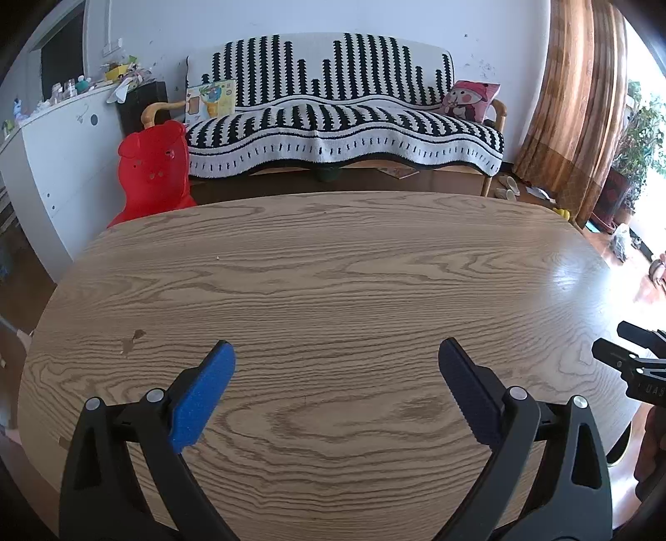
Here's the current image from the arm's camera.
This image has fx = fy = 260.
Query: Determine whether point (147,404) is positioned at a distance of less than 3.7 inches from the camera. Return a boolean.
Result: true
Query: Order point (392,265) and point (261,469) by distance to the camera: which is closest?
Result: point (261,469)
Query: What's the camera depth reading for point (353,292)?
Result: 11.3 inches
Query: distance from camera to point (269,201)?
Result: 17.0 inches
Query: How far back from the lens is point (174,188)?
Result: 30.4 inches
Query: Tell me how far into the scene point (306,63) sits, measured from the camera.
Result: 41.8 inches
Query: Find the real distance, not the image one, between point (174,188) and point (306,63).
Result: 38.9 inches
